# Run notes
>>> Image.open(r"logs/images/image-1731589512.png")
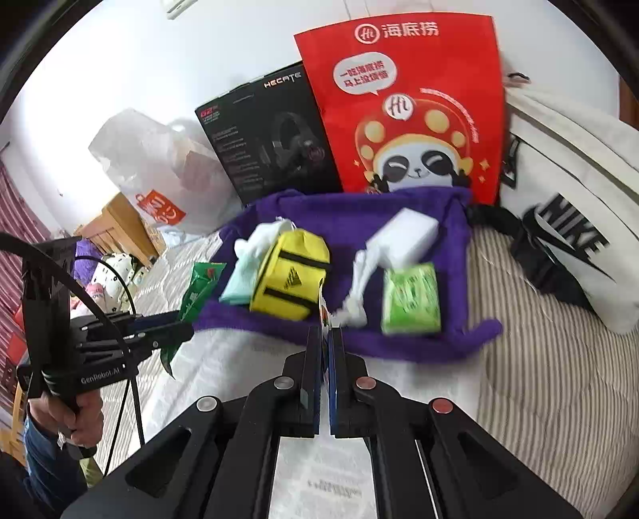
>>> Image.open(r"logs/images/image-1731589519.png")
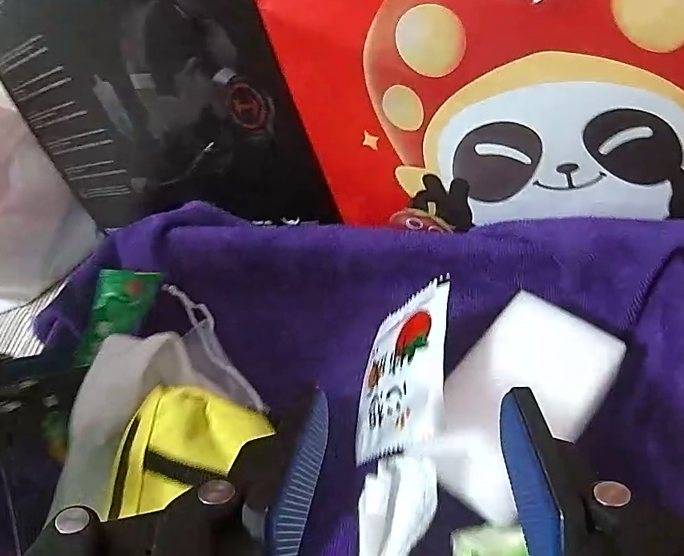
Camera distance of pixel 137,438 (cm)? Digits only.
18.0
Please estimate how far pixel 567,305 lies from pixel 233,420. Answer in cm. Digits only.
14.4
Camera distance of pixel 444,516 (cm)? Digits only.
17.0
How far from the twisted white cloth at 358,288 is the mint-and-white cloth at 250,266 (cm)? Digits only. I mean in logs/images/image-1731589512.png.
13.8
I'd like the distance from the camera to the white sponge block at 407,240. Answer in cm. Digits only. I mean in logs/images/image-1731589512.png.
25.7
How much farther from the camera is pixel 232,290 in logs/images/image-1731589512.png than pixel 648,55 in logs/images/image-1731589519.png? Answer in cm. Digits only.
16.4
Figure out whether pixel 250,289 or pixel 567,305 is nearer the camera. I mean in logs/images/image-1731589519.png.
pixel 567,305
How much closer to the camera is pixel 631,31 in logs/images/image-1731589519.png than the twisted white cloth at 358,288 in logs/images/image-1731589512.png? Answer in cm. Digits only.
12.1
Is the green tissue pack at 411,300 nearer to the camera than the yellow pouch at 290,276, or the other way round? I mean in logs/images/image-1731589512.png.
green tissue pack
